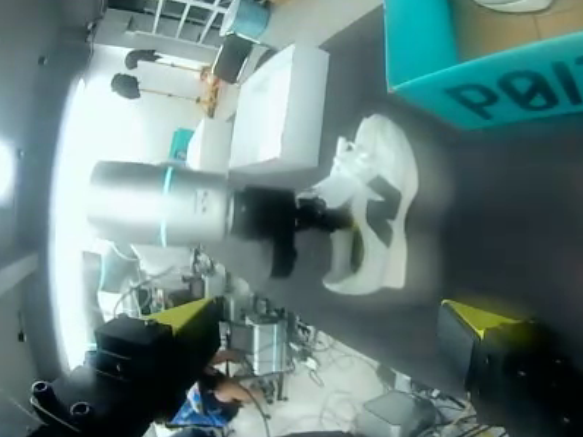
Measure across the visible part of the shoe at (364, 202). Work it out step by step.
Physical span ≈ 27.7 cm
Edges: (364, 120), (364, 294)
Span in pixels = 294 - 120 = 174 px
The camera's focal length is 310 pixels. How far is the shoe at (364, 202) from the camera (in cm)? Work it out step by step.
Depth = focal length · physical span / span in pixels = 310 · 27.7 / 174 = 49.4 cm
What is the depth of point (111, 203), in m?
0.282
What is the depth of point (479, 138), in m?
0.383
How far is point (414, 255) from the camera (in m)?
0.457
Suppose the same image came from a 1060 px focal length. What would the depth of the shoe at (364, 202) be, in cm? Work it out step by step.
Depth = focal length · physical span / span in pixels = 1060 · 27.7 / 174 = 168.7 cm
